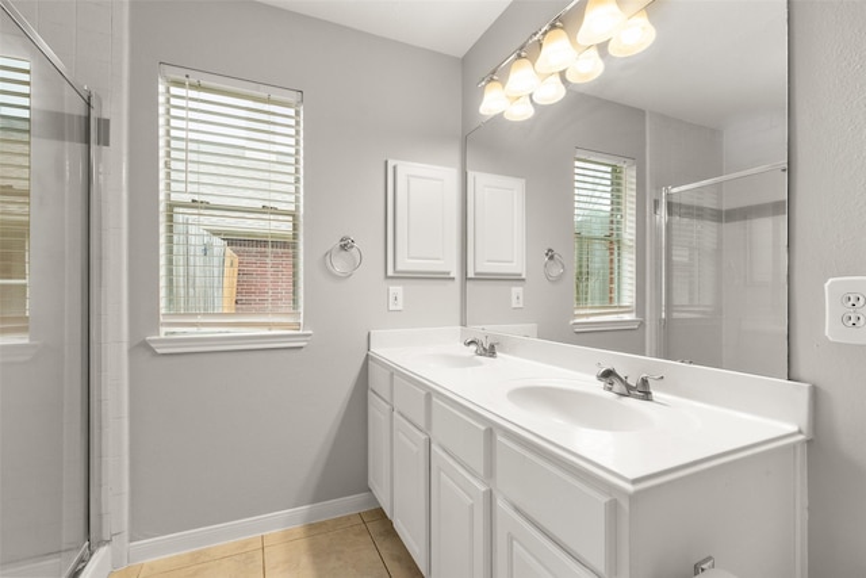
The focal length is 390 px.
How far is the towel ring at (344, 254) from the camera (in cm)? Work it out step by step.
Endpoints: (357, 243), (329, 271)
Physical size ≈ 19.5 cm
Apparent size = sqrt((357 - 329)^2 + (271 - 243)^2) = 40 px
Depth = focal length * physical size / apparent size = 390 * 19.5 / 40 = 190.1 cm
